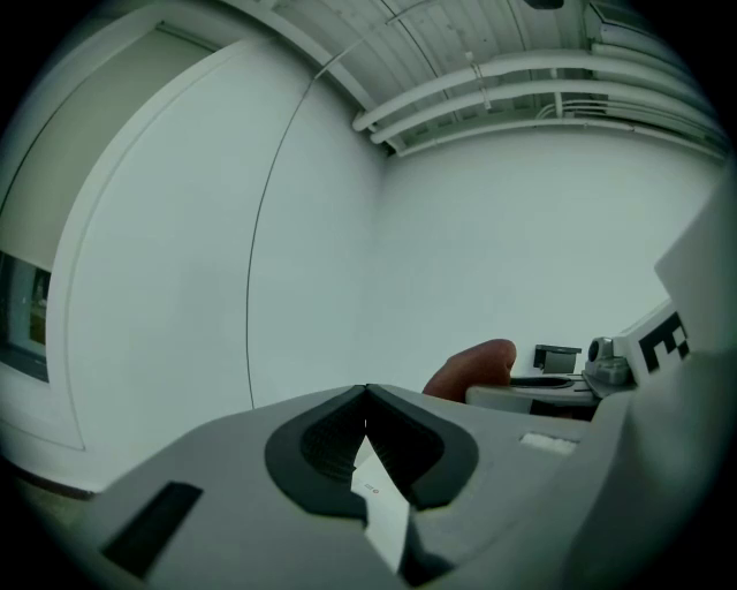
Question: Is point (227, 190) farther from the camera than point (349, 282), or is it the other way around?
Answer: Point (349, 282)

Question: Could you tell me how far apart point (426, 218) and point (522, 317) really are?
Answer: 0.803 m

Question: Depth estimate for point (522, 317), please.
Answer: 0.641 m

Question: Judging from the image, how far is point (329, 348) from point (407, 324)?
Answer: 0.487 m

